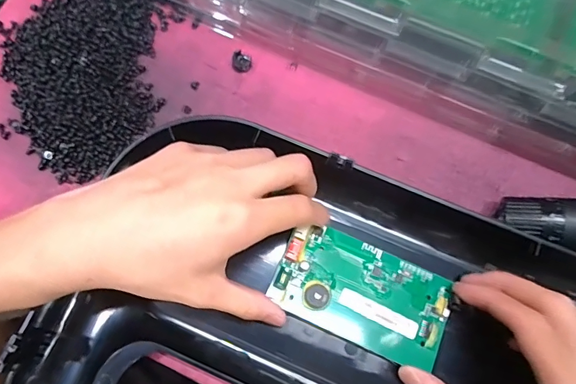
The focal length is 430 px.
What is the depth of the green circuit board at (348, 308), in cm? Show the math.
Endpoints: (281, 258), (443, 331)
Actual size: about 11.0 cm
Size in the image = sqrt((443 - 281)^2 + (331 - 258)^2) = 178 px
Distance from the camera = focal length * actual size / size in the image = 430 * 11.0 / 178 = 26.6 cm
